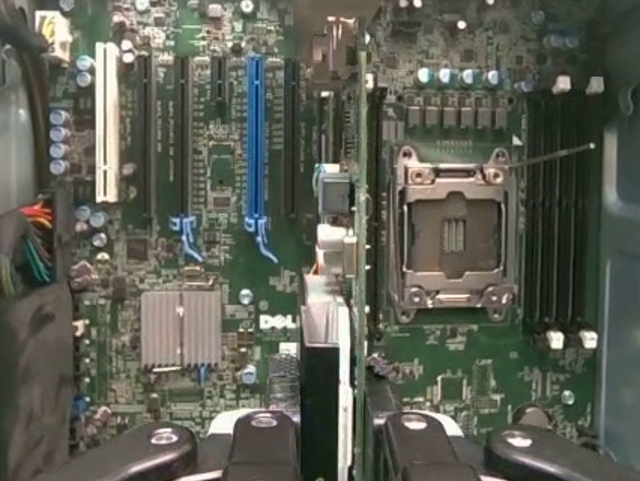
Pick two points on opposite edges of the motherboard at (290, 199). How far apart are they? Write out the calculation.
Physical size ≈ 30.3 cm
Edge pixels: (75, 204), (596, 193)
Size in pixels = √((596 − 75)² + (204 − 193)²) = 521 px
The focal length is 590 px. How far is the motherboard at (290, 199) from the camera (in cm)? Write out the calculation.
Distance from the camera = focal length × physical size / size in pixels = 590 × 30.3 / 521 = 34.3 cm
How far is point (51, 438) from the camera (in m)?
0.28
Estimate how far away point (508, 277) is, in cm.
34.9
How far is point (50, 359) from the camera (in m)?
0.28
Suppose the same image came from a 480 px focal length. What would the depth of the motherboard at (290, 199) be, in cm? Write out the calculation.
Distance from the camera = focal length × physical size / size in pixels = 480 × 30.3 / 521 = 27.9 cm
